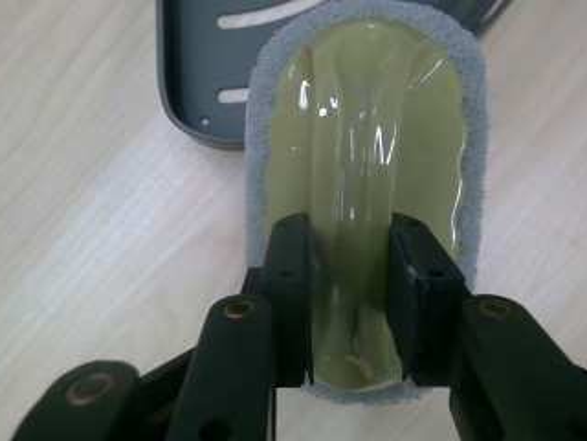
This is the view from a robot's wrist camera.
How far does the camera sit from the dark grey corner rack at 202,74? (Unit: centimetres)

Around 21.8 centimetres.

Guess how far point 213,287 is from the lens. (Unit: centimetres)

23.3 centimetres from the camera.

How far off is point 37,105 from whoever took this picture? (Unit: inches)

Somewhere near 8.4 inches.

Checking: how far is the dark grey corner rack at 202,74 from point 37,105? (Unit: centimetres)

Approximately 8.8 centimetres.

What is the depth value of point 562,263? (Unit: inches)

Its depth is about 10.0 inches.

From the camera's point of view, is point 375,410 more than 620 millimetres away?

Nope.

